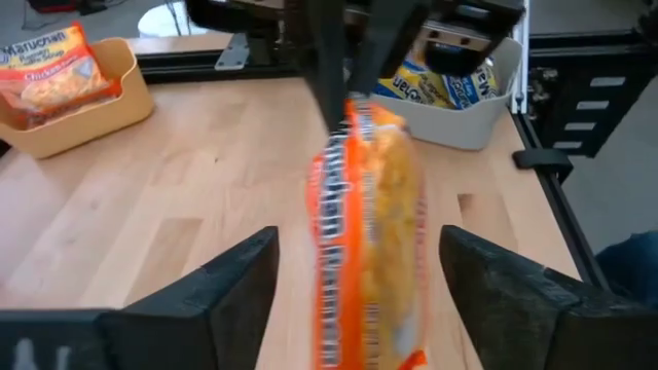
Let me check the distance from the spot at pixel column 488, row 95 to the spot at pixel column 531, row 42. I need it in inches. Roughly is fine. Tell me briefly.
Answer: Best guess: 9 inches.
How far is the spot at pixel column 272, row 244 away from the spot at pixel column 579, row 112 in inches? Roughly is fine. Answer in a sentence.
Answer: It comes to 25 inches.
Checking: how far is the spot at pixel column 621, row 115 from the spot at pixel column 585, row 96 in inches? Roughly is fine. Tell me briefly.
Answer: Looks like 3 inches.
